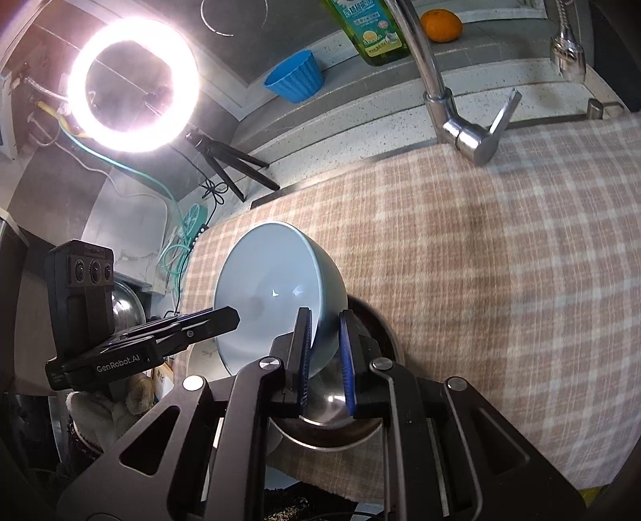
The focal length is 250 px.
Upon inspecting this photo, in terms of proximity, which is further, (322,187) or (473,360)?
(322,187)

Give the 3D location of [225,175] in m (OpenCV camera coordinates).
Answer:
(-0.199, -0.161, 0.468)

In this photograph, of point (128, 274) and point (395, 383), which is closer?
point (395, 383)

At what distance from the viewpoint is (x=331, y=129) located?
0.435 meters

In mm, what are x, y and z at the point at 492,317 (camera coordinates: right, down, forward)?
(157, 59, 180)

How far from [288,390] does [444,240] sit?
22.0 cm

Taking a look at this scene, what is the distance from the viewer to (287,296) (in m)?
0.170

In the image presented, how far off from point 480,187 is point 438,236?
0.251 ft

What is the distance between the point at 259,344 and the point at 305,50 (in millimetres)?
532

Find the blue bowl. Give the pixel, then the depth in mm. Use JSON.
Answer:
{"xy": [272, 292], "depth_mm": 177}

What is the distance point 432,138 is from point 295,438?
41.5 cm

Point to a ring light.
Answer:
[132,83]

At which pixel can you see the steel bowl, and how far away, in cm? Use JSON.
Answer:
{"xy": [332, 417], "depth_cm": 18.2}

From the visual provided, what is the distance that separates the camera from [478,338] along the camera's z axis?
0.183m

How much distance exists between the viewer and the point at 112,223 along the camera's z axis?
0.536m

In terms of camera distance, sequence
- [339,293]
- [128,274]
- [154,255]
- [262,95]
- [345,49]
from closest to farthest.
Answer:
[339,293], [345,49], [262,95], [128,274], [154,255]

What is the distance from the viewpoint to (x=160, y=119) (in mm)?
310

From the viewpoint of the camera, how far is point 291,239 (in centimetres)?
15.4

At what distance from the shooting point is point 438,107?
21.8cm

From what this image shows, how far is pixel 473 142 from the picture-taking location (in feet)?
0.663
